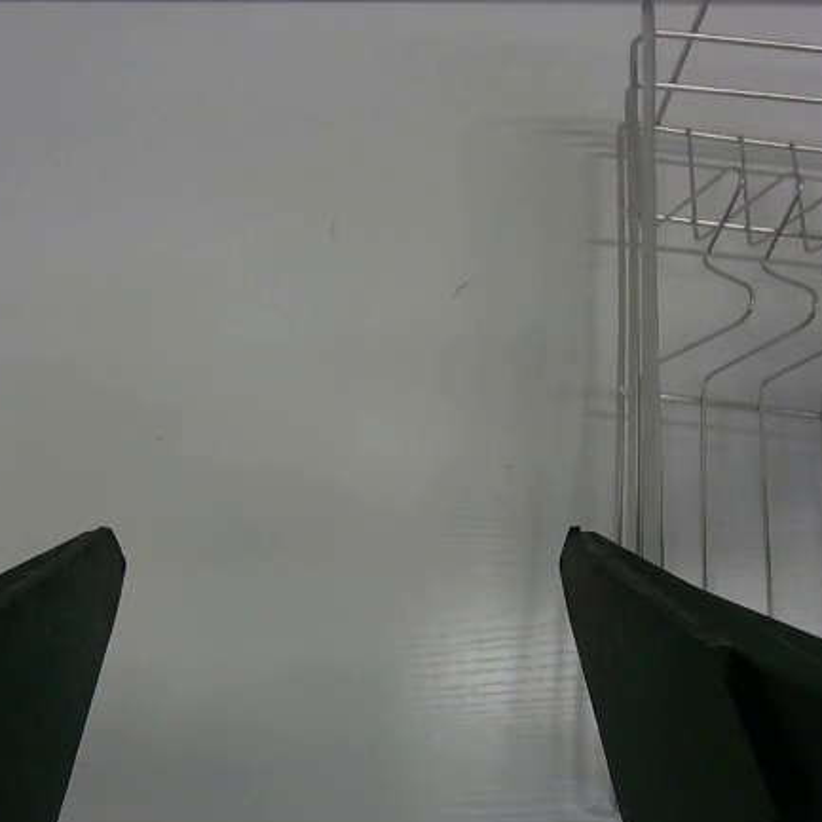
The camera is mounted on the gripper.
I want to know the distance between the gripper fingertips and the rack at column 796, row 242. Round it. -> 41 cm
